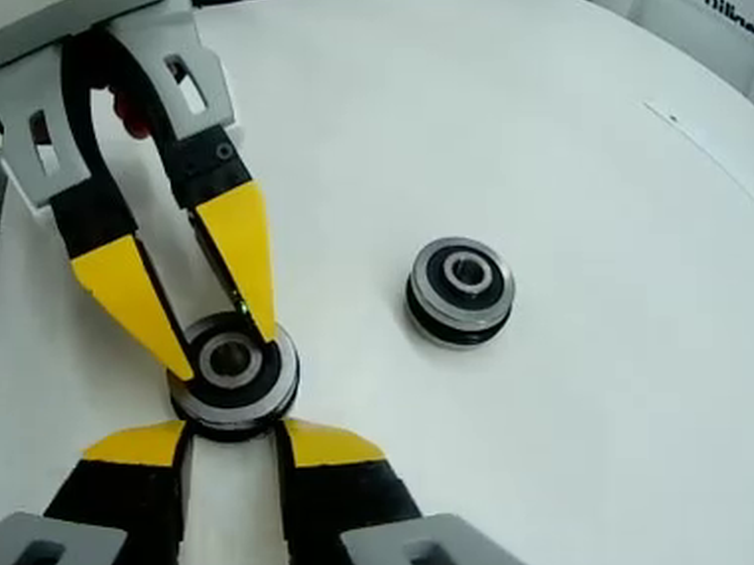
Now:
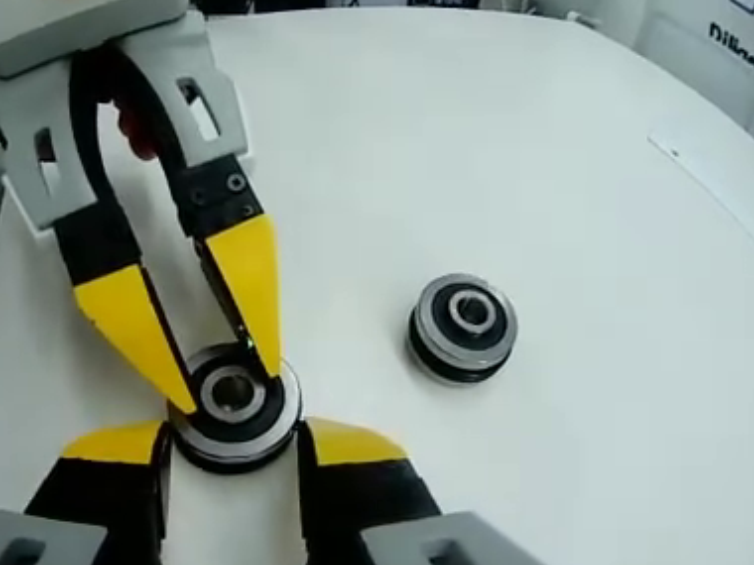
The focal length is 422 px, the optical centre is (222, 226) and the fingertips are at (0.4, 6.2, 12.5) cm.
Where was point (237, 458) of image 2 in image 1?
[235, 424]
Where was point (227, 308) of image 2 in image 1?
[221, 276]
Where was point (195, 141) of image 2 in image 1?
[183, 115]
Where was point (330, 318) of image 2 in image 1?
[326, 284]
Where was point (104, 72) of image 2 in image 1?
[94, 57]
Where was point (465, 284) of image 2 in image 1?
[459, 246]
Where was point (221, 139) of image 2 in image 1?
[208, 112]
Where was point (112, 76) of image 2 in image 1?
[102, 58]
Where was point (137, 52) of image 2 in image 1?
[125, 34]
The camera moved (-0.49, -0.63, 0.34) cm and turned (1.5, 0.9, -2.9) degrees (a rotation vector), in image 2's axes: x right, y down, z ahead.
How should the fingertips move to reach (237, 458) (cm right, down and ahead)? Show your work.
Match in image 1: (235, 424)
Lens distortion: too large to triangulate
Depth ≈ 10.9 cm
Right of the camera ≈ 0.4 cm
Down from the camera ≈ 6.7 cm
Offset = (right, down, depth) - fingertips = (0.4, 6.7, 10.9) - (0.4, 6.2, 12.5) = (0.0, 0.5, -1.6) cm
Between the fingers? yes
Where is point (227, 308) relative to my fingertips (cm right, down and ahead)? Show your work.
Match in image 1: (221, 276)
Lens distortion: small
With the camera's turn undone = (221, 276) rotated by (-1.5, -0.9, 2.9) degrees = (212, 287)
Parallax in y = 287 - 308 = -21 px
Pixels from centre = 287 - 226 = 61 px
Depth = (focal length · move down - pixels from centre · move ahead) / parallax = (422 · (-0.63) - 61 · 0.34) / (-21) = (-265.86 - 20.74) / (-21) = -286.6 / (-21) = 13.6 cm
Right of the camera = (x - centre x) · depth / focal length = (227 - 222) · 13.6 / 422 = 0.2 cm
Down from the camera = (y - centre y) · depth / focal length = (308 - 226) · 13.6 / 422 = 2.6 cm
Offset = (right, down, depth) - fingertips = (0.2, 2.6, 13.6) - (0.4, 6.2, 12.5) = (-0.2, -3.6, 1.1) cm
Between the fingers? no
